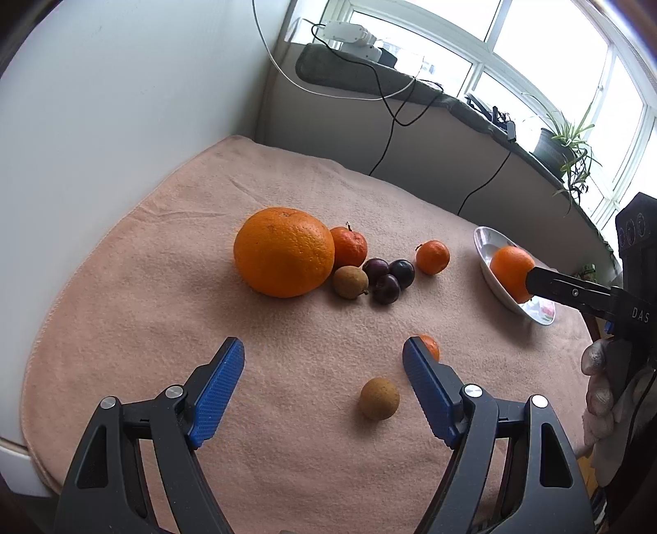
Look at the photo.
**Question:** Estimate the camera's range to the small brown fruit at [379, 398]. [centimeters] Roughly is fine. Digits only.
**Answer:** 13

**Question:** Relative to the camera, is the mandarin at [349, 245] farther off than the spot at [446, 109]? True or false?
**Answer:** false

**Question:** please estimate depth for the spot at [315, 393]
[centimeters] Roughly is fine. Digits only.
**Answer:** 14

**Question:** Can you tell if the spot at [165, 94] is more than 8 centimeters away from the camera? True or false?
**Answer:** true

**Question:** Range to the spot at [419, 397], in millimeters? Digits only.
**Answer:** 88

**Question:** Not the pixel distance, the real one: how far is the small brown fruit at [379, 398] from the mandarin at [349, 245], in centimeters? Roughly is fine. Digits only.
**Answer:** 12

